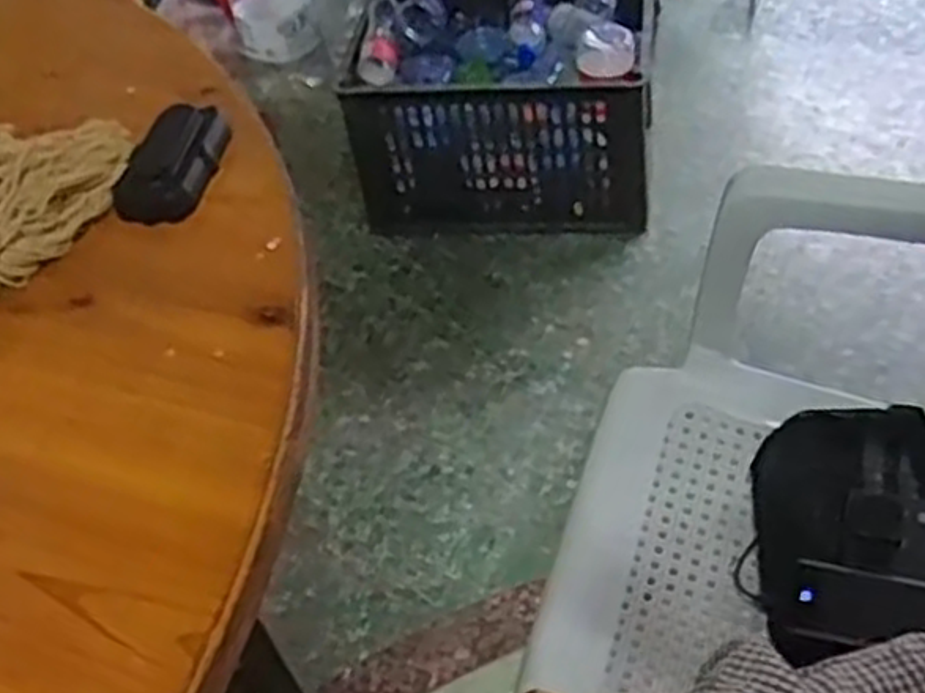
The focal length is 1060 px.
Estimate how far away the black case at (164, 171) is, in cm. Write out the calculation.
Endpoints: (208, 105), (142, 224)
Real span ≈ 8.9 cm
Span in pixels = √((208 - 142)² + (224 - 105)²) = 136 px
Depth = focal length × real span / span in pixels = 1060 × 8.9 / 136 = 69.4 cm
